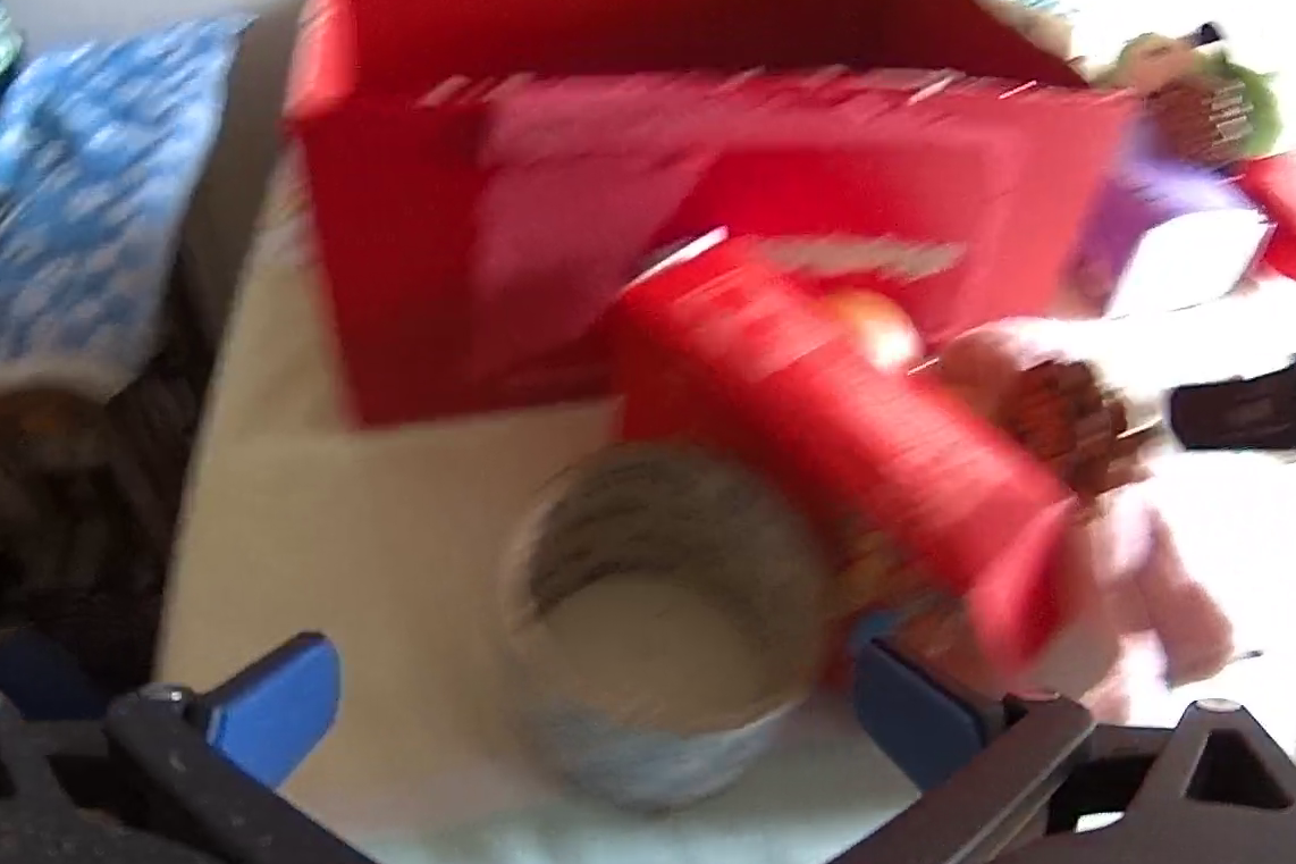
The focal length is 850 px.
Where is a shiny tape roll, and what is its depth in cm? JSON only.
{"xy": [716, 531], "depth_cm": 24.4}
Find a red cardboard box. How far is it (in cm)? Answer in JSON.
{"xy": [521, 110], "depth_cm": 22.0}
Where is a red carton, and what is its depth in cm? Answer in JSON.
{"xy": [729, 357], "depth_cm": 22.1}
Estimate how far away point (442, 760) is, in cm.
22.8
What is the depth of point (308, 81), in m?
0.22
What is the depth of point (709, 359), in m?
0.22
